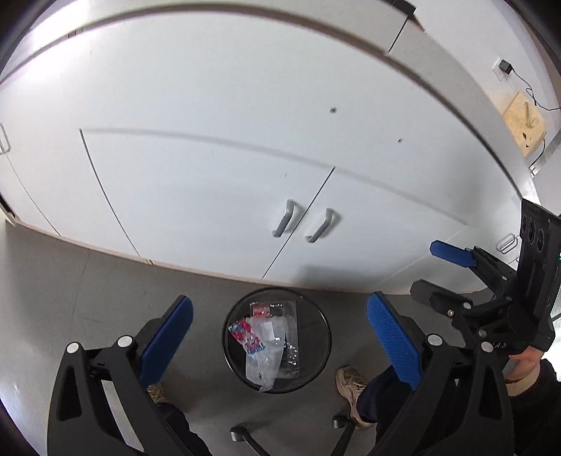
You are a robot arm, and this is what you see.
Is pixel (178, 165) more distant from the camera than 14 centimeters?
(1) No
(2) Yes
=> 2
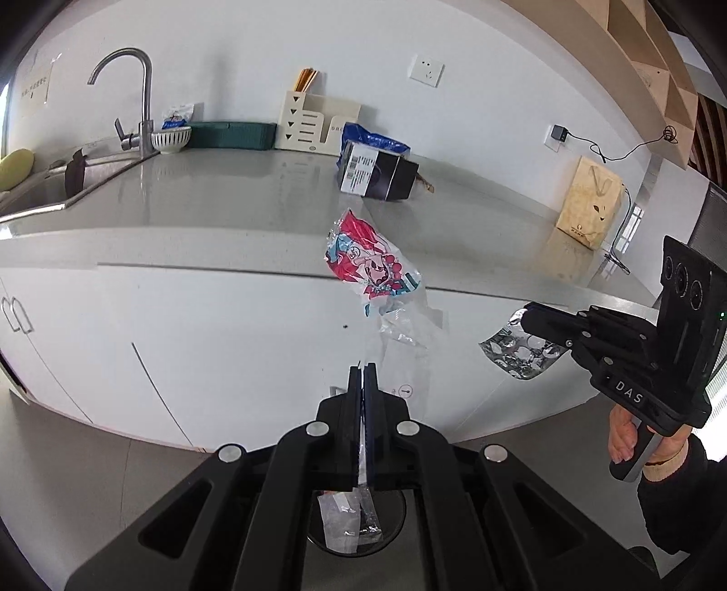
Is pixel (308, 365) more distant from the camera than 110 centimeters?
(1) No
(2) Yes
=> 1
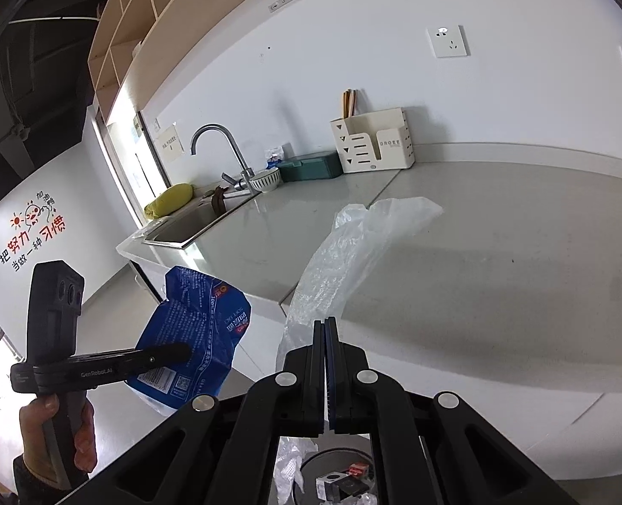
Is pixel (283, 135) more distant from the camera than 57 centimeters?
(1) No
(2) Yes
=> 2
